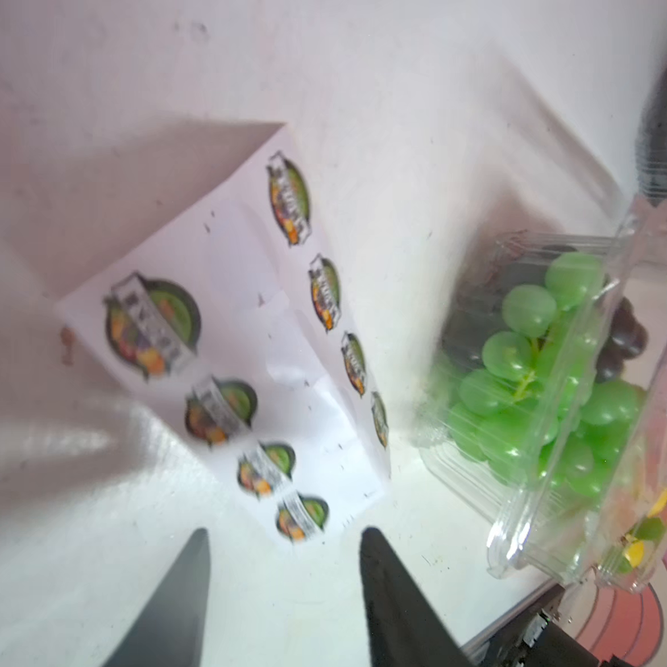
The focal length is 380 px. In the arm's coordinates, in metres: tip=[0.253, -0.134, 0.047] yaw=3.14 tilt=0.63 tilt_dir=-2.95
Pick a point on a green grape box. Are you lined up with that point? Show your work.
Green grape box: pixel (564, 383)
Going straight down, the gripper lands at: (225, 474)
Offset right in the image ≈ 0.109 m
Offset up in the image ≈ 0.017 m
Image right, in the arm's axes = (cos(yaw), sin(yaw)) = (cos(3.14), sin(3.14)) = (-1.000, 0.002)
Image up, in the arm's axes = (-sin(yaw), cos(yaw)) = (-0.002, -1.000)
Move = offset right × image right + offset up × image up = 0.109 × (-1.000, 0.002) + 0.017 × (-0.002, -1.000) = (-0.109, -0.017) m
New position = tip + move = (0.253, -0.134) + (-0.109, -0.017) = (0.144, -0.151) m
Distance to move = √((-0.109)² + (-0.017)²) = 0.110 m
Lined up (within 0.02 m)? 0.110 ≥ 0.02, so no
